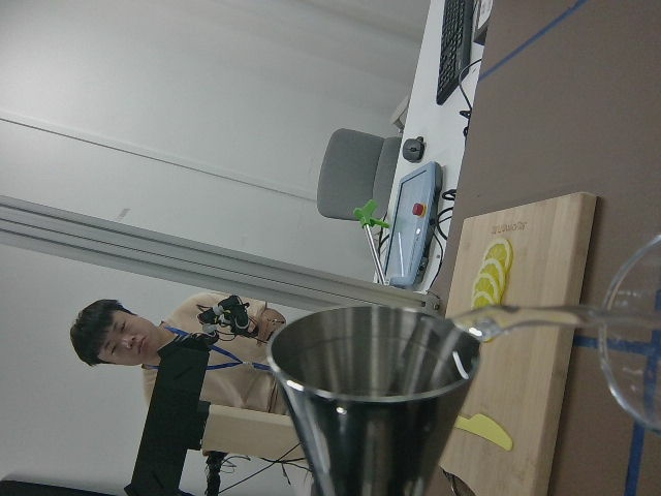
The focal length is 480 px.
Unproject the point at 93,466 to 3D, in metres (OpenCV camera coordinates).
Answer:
(-1.175, 1.067, 2.367)

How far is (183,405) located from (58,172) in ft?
5.866

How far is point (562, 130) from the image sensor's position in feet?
1.780

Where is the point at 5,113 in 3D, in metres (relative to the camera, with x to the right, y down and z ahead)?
(-1.663, -0.704, 2.441)

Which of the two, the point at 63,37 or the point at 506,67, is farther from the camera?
the point at 63,37

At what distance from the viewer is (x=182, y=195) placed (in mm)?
2579

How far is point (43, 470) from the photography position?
2.320 meters

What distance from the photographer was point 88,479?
2.354 metres

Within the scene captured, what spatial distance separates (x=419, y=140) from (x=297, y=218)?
1.455 meters

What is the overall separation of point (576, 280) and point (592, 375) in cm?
8.8

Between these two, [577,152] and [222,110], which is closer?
[577,152]

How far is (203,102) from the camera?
2.656 m

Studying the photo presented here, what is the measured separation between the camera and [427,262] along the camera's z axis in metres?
1.083

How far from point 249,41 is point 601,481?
9.227ft

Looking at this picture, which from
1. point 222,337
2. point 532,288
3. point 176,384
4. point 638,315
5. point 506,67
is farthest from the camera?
point 222,337

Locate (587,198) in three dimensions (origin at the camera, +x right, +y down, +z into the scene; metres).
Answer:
(0.246, -0.050, 0.462)

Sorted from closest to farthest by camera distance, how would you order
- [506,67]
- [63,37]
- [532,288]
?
[532,288] → [506,67] → [63,37]

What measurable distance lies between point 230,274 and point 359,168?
5.164 feet

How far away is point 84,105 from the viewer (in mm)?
2529

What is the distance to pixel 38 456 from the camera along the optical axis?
2.323 metres

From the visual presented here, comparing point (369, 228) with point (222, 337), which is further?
point (222, 337)

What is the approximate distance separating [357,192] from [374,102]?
0.959 m

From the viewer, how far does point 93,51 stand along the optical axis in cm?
256.5
